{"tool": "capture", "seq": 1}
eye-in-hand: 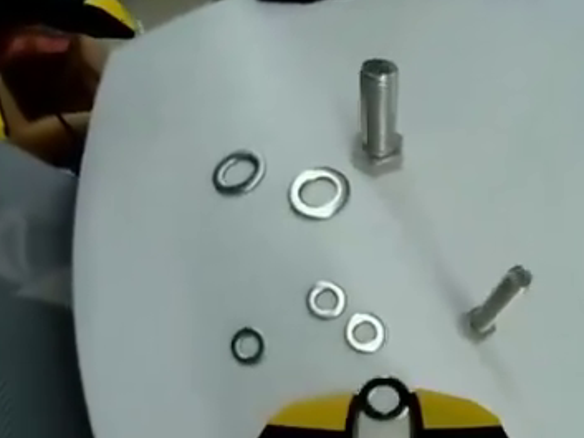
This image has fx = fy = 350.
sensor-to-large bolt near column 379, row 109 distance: 17 cm.
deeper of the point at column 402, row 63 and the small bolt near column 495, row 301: The point at column 402, row 63.
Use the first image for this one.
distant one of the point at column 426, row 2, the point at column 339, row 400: The point at column 426, row 2.
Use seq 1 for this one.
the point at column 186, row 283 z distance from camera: 19 cm.
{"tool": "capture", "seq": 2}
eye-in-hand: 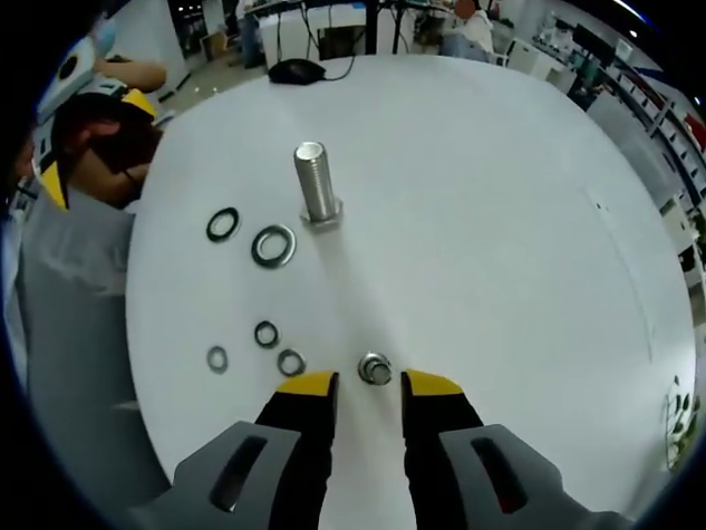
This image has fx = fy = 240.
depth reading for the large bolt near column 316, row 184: 14 cm.
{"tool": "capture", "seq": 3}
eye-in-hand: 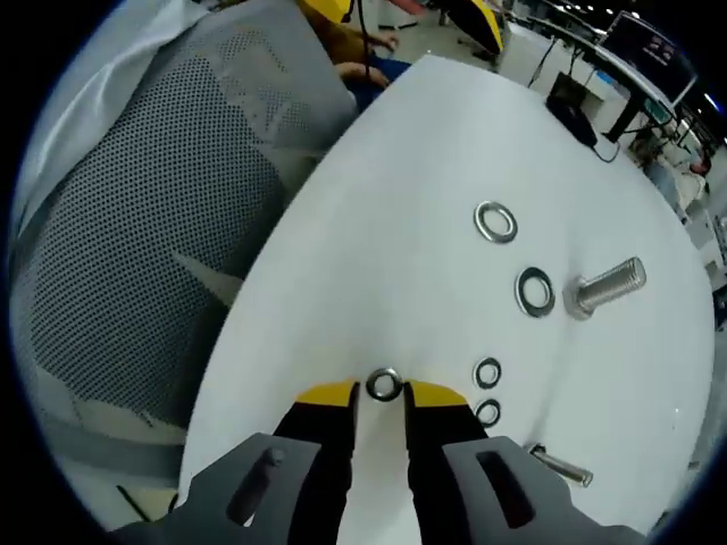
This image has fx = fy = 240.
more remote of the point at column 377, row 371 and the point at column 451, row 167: The point at column 451, row 167.
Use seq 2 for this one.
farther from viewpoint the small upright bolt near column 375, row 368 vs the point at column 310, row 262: The point at column 310, row 262.
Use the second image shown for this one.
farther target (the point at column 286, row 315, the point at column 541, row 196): The point at column 541, row 196.
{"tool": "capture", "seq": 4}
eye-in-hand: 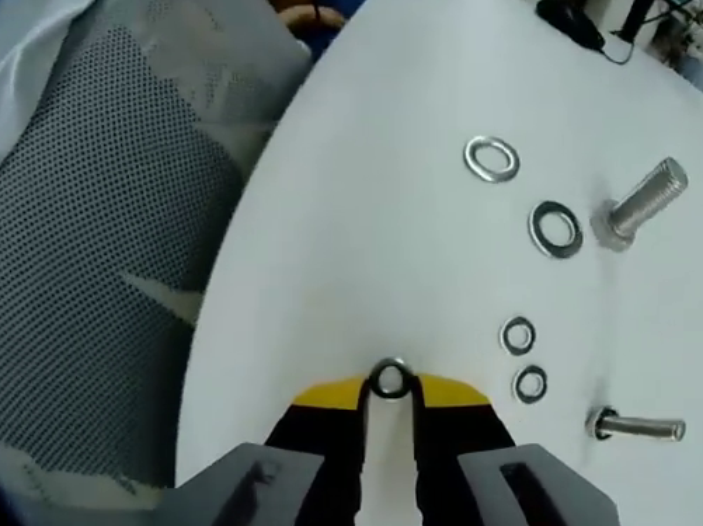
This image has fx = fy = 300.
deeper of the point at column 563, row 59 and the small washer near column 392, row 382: The point at column 563, row 59.
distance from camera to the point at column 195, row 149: 16 cm.
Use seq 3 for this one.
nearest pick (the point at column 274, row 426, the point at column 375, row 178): The point at column 274, row 426.
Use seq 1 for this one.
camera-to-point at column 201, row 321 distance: 18 cm.
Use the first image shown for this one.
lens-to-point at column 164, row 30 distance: 42 cm.
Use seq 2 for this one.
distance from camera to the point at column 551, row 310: 14 cm.
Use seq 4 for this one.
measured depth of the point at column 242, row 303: 15 cm.
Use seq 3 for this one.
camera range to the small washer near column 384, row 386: 12 cm.
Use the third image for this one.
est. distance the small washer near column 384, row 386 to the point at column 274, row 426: 7 cm.
